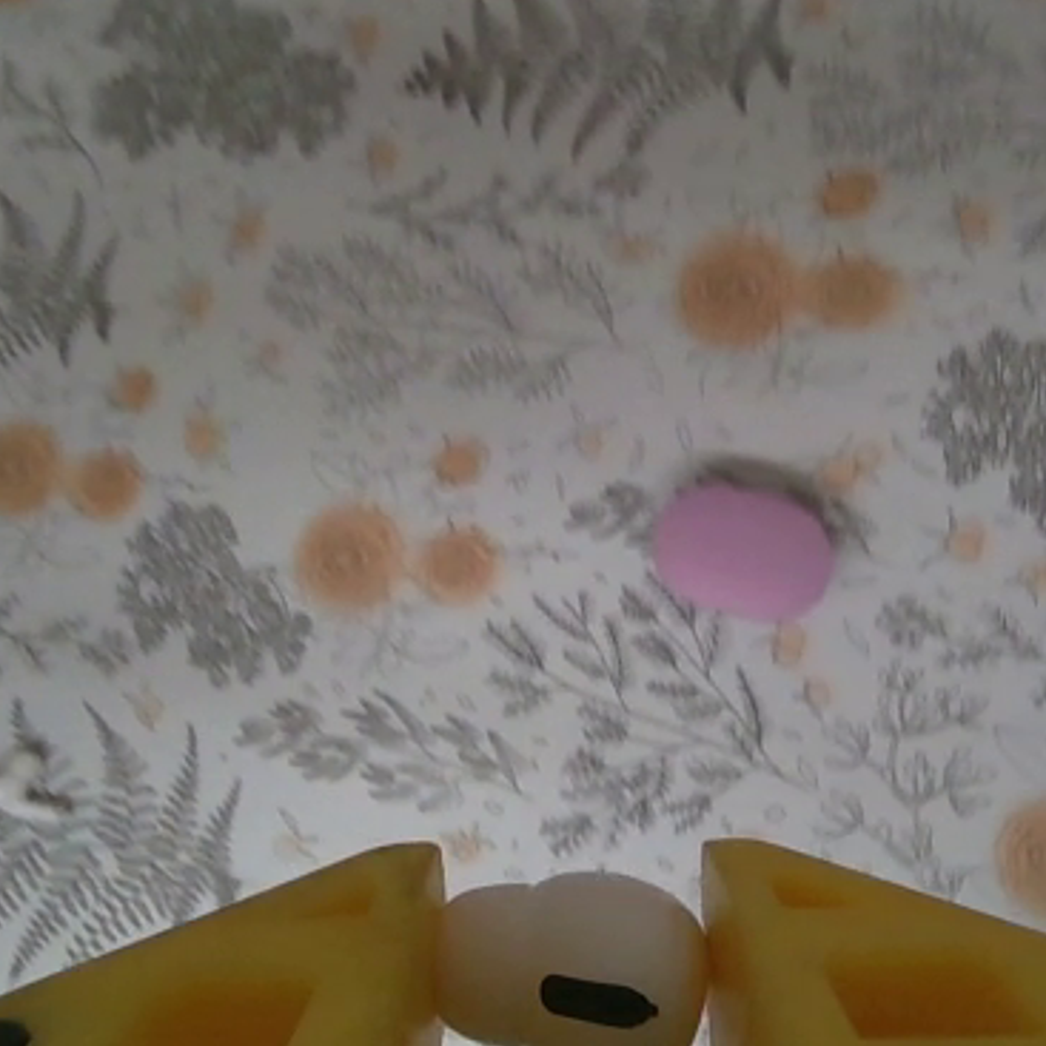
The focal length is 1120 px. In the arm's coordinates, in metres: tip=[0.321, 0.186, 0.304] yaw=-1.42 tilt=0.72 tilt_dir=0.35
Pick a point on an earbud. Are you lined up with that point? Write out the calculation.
Earbud: pixel (580, 970)
Spot straight below the gripper: (572, 893)
Gap right in the image ≈ 0.001 m
Gap up in the image ≈ -0.005 m
Image right, in the arm's axes = (cos(yaw), sin(yaw)) = (cos(-1.42), sin(-1.42)) = (0.150, -0.989)
Image up, in the arm's axes = (-sin(yaw), cos(yaw)) = (0.989, 0.150)
Move = gap right × image right + gap up × image up = 0.001 × (0.150, -0.989) + (-0.005) × (0.989, 0.150) = (-0.005, -0.002) m
Goal = tip + move = (0.321, 0.186) + (-0.005, -0.002) = (0.316, 0.184) m
Length of the move = √((-0.005)² + (-0.002)²) = 0.005 m
Lined up (within 0.02 m)? 0.005 < 0.02, so yes
